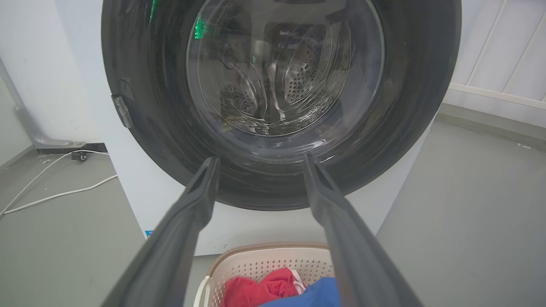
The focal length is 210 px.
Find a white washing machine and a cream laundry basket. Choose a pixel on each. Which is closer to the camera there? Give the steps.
White washing machine: pixel (287, 50), depth ≈ 34.1 cm
Cream laundry basket: pixel (251, 261), depth ≈ 44.8 cm
Comparison: 34.1 < 44.8
Closer to the camera: white washing machine
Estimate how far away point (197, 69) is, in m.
0.318
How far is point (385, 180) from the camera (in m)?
0.466
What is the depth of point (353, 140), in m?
0.376
